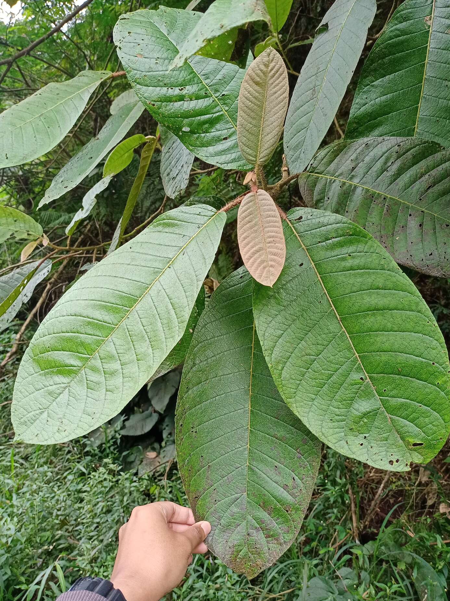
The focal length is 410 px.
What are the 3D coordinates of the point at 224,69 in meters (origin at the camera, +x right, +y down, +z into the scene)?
(0.00, -0.32, 0.57)

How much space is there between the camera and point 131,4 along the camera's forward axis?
4.96 feet

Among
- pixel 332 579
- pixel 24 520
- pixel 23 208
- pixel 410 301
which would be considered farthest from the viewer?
pixel 23 208

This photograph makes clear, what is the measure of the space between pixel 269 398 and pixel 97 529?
6.79ft

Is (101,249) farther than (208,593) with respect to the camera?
No

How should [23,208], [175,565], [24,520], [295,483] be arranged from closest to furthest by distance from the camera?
[295,483]
[175,565]
[24,520]
[23,208]

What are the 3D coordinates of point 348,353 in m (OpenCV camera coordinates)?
(0.12, 0.05, 0.41)

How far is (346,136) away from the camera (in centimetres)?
55

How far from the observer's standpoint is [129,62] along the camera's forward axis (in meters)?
0.58

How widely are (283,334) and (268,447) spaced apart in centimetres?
16

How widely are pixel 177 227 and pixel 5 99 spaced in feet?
9.25

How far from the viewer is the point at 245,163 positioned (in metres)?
0.54

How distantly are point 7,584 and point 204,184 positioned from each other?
6.74 ft

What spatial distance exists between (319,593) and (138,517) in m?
1.05

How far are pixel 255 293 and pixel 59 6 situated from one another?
9.50 ft

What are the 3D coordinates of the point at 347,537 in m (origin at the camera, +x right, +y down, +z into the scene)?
(0.53, 1.02, 1.75)

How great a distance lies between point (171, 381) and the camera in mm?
2767

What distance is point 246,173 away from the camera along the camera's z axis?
626 millimetres

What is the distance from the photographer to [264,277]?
0.42 metres

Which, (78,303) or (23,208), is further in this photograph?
(23,208)

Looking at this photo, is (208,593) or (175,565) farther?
(208,593)

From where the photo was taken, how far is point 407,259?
1.67 ft

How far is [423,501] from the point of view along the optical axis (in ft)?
6.33
